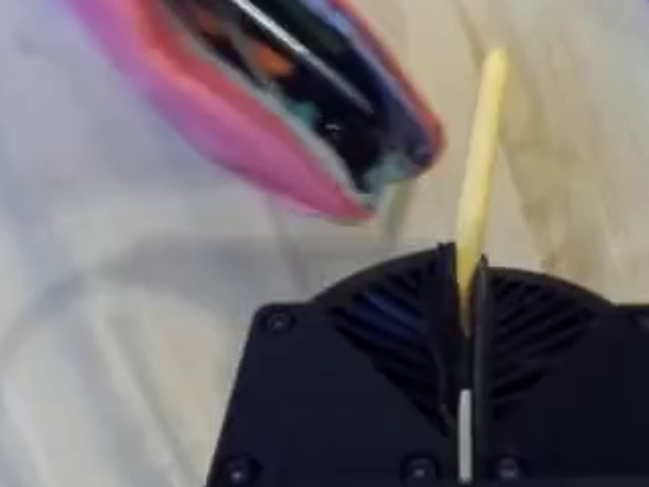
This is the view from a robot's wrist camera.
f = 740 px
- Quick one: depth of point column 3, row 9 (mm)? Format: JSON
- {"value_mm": 371}
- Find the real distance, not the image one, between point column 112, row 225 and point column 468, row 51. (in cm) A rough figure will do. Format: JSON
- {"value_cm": 21}
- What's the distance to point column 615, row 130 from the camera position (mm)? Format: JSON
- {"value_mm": 424}
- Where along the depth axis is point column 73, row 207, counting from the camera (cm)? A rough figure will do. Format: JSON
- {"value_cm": 39}
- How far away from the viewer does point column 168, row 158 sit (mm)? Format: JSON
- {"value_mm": 389}
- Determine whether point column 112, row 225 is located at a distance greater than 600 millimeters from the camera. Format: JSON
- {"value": false}
